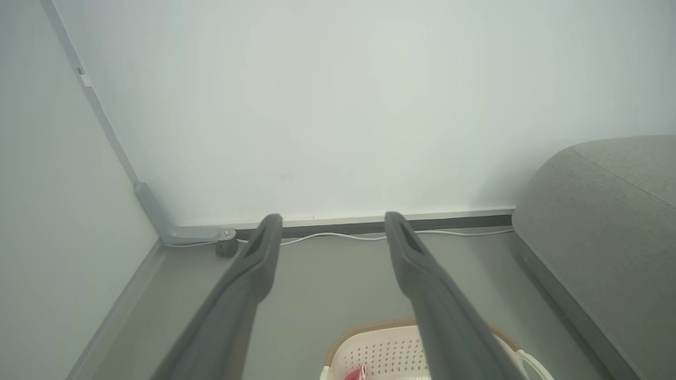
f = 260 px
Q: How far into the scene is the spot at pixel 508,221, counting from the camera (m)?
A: 0.831 meters
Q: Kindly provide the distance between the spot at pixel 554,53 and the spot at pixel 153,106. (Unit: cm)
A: 90.2 centimeters
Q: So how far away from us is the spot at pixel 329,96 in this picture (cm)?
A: 58.5 centimeters
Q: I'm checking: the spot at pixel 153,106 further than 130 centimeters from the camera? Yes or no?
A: no
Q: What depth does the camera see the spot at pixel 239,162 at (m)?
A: 0.672 meters
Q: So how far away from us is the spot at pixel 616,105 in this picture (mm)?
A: 619 millimeters
